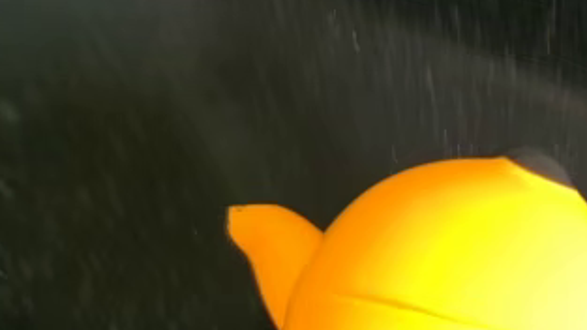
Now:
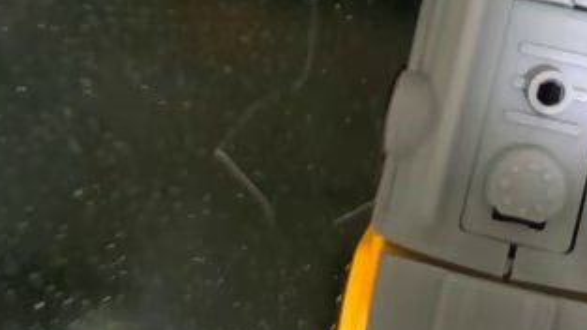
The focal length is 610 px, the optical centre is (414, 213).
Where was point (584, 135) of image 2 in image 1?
out of view
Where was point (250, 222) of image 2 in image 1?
out of view
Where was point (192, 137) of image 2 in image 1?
out of view
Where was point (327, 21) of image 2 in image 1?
out of view
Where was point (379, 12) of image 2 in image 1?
out of view
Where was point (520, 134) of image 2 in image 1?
out of view
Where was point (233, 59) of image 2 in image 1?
out of view
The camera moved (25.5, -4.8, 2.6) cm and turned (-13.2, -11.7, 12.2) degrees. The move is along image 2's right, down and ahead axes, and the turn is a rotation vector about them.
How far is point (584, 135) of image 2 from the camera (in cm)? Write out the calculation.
Match in image 1: out of view, so can't triangulate
Depth ≈ 8.9 cm
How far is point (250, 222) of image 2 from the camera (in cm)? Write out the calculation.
Match in image 1: out of view, so can't triangulate
Depth ≈ 16.7 cm
